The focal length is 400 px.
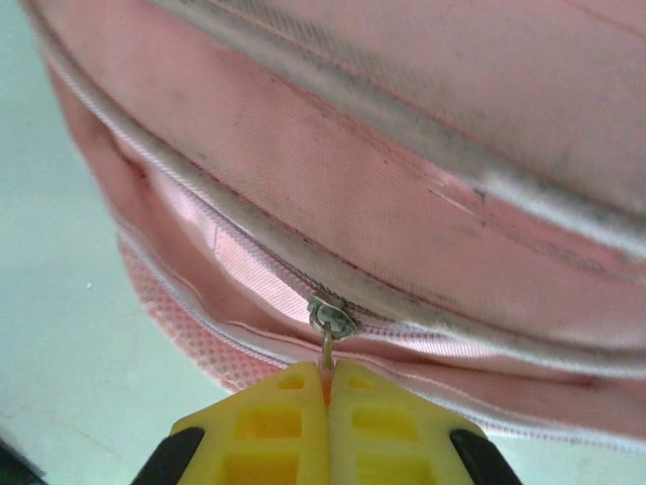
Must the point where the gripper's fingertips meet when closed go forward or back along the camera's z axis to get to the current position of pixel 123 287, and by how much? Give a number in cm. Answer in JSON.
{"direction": "forward", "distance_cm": 16.6}

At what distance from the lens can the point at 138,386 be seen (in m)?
0.264

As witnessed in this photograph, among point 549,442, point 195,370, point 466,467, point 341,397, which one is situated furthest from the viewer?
point 195,370

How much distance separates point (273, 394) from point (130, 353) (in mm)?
226

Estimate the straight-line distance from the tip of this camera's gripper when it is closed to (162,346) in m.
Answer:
0.193

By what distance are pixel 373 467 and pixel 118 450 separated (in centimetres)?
28.6

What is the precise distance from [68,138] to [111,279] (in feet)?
0.325

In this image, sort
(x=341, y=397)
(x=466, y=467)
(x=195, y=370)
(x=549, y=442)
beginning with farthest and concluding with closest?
(x=195, y=370)
(x=549, y=442)
(x=341, y=397)
(x=466, y=467)

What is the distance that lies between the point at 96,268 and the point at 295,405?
0.244 meters

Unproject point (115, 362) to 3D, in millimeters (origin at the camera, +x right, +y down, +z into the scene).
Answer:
(-141, 82, 269)

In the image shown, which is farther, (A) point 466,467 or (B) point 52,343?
(B) point 52,343

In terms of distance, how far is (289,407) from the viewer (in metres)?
0.073

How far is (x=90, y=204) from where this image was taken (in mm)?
263

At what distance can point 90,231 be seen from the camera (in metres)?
0.266

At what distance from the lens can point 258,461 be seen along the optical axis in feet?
0.198

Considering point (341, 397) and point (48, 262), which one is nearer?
point (341, 397)

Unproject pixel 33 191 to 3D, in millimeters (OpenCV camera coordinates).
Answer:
(-206, -37, 282)

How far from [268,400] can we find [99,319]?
0.802 ft

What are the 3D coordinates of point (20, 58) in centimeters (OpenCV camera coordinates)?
(-20.8, -12.8, 27.2)

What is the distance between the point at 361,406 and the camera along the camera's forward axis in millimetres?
73

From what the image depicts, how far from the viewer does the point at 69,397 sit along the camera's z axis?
0.290 m

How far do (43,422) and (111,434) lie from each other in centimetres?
7.0

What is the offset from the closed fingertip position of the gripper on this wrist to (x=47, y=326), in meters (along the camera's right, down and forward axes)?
(-0.203, 0.029, 0.196)

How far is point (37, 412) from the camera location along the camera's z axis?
0.997 feet

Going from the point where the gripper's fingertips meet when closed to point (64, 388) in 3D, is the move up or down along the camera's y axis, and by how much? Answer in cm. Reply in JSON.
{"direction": "down", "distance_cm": 7.4}

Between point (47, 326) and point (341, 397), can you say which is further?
point (47, 326)

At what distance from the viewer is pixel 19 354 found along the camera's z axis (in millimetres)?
305
